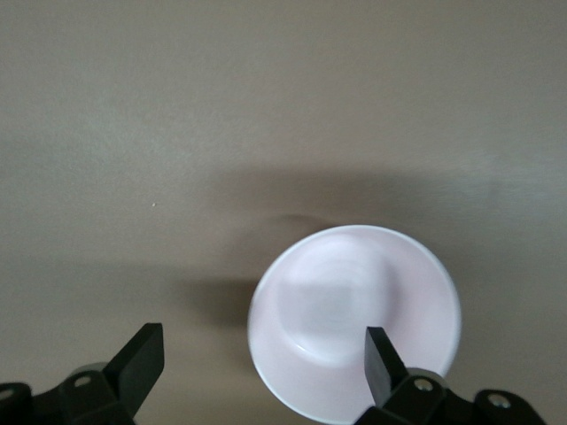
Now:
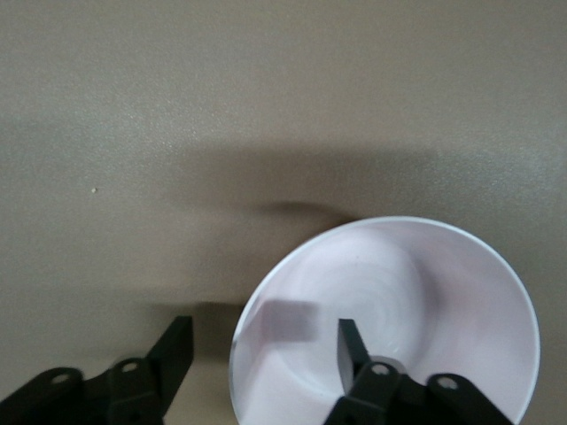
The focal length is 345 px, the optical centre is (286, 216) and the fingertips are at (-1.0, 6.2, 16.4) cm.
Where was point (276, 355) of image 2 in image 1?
[280, 326]
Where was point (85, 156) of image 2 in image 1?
[149, 181]
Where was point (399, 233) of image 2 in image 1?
[368, 237]
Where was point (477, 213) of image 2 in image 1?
[428, 224]
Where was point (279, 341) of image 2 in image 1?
[283, 315]
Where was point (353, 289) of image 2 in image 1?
[336, 277]
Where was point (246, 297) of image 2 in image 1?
[258, 278]
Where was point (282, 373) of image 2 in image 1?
[284, 338]
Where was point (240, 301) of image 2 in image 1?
[254, 281]
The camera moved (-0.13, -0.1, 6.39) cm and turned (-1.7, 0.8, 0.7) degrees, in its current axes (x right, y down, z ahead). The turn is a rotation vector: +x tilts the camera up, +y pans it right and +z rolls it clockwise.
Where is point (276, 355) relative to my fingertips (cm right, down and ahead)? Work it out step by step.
In image 1: (280, 326)
Lens distortion: small
Corrected for the turn = (280, 326) rotated by (1.7, -0.8, -0.7) degrees = (277, 315)
Disparity in y = 315 − 355 = -40 px
Pixels from centre = 315 − 216 = 99 px
Depth = (focal length × move down − pixels from centre × move ahead) / disparity = (345 × (-0.1) − 99 × 6.39) / (-40) = (-34.5 − 632.61) / (-40) = -667.11 / (-40) = 16.7 cm
Right of the camera = (x − centre x) × depth / focal length = (276 − 286) × 16.7 / 345 = -0.5 cm
Down from the camera = (y − centre y) × depth / focal length = (355 − 216) × 16.7 / 345 = 6.7 cm
Offset = (right, down, depth) − fingertips = (-0.5, 6.7, 16.7) − (-1.0, 6.2, 16.4) = (0.5, 0.5, 0.3) cm
Is that point where the fingertips would close? yes
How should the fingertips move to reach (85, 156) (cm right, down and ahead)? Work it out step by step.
In image 1: (149, 181)
Lens distortion: small
Corrected for the turn = (149, 181) rotated by (1.7, -0.8, -0.7) degrees = (142, 172)
Disparity in x = 142 − 85 = 57 px
Pixels from centre = 142 − 286 = -144 px
Depth = (focal length × move right − pixels from centre × move ahead) / disparity = (345 × (-0.13) − (-144) × 6.39) / 57 = (-44.85 − (-920.16)) / 57 = 875.31 / 57 = 15.4 cm
Right of the camera = (x − centre x) × depth / focal length = (85 − 286) × 15.4 / 345 = -9.0 cm
Down from the camera = (y − centre y) × depth / focal length = (156 − 216) × 15.4 / 345 = -2.7 cm
Offset = (right, down, depth) − fingertips = (-9.0, -2.7, 15.4) − (-1.0, 6.2, 16.4) = (-8.0, -8.9, -1.0) cm
Is that point where the fingertips would close? no
